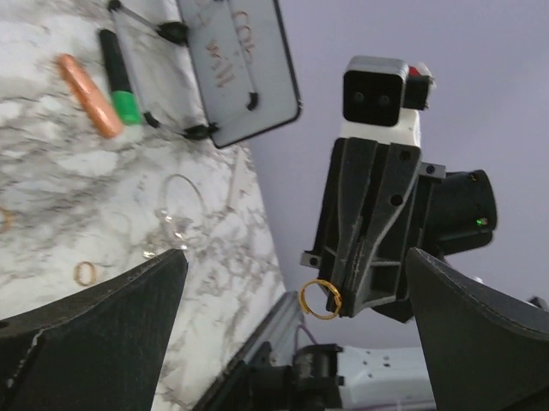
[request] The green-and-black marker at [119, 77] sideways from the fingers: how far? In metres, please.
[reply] 0.204 metres left.
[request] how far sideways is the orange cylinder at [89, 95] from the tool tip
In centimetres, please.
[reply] 20.9 centimetres left.
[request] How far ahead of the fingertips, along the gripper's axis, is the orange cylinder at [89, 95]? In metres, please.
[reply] 0.238 metres.
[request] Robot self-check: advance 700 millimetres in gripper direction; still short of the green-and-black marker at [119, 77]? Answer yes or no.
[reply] No.
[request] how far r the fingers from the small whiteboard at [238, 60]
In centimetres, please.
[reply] 41.3 centimetres.
